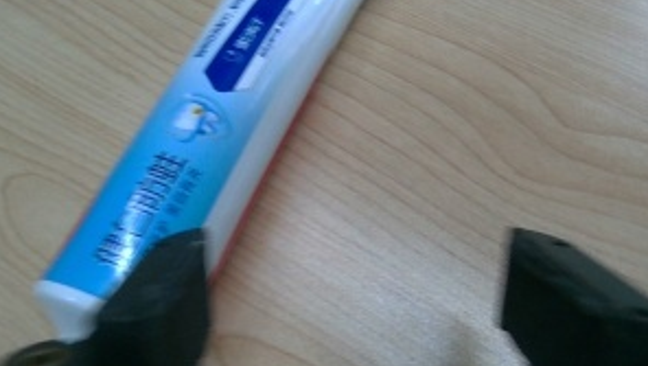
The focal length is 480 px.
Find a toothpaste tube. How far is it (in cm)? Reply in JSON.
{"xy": [184, 178], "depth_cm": 12.0}
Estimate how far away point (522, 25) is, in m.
0.175
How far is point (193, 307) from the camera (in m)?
0.081
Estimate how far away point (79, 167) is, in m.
0.168
